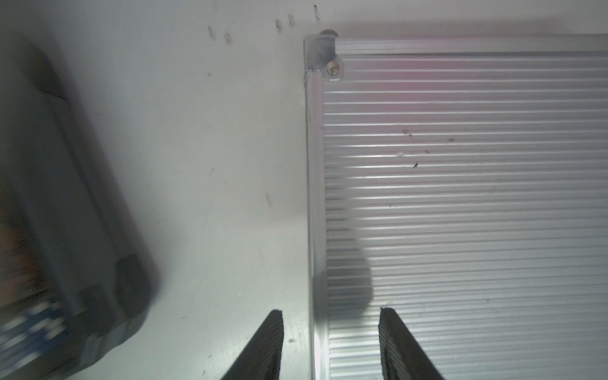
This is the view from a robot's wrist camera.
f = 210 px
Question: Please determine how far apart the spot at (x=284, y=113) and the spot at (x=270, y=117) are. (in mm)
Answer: 11

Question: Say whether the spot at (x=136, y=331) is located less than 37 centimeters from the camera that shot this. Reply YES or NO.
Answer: YES

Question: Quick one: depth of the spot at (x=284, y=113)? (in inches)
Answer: 6.5

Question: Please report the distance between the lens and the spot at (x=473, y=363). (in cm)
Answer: 11.2

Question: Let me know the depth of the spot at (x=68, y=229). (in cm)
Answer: 12.3

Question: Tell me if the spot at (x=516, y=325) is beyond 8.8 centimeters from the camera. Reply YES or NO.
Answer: YES

